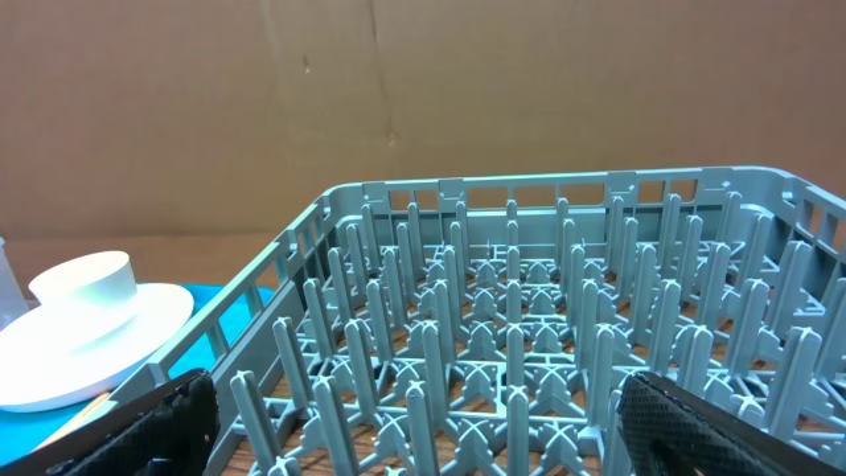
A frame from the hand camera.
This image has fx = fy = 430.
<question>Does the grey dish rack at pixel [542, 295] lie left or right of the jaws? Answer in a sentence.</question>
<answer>To bring the tool in line with the grey dish rack at pixel [542, 295], nudge it right.</answer>
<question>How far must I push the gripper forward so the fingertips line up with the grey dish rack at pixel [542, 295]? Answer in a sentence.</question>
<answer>The along-axis distance from the fingertips to the grey dish rack at pixel [542, 295] works out to 284 mm.</answer>
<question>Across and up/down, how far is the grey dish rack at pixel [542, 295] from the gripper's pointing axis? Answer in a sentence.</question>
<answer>In the end effector's frame, pointing the fingers straight at the grey dish rack at pixel [542, 295] calls for a shift of 118 mm right and 154 mm down.</answer>
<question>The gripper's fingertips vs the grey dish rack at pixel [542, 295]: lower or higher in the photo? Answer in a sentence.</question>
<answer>In the photo, the gripper's fingertips appear lower than the grey dish rack at pixel [542, 295].</answer>
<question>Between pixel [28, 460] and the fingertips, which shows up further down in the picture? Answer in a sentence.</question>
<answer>In the picture, pixel [28, 460] appears further down.</answer>
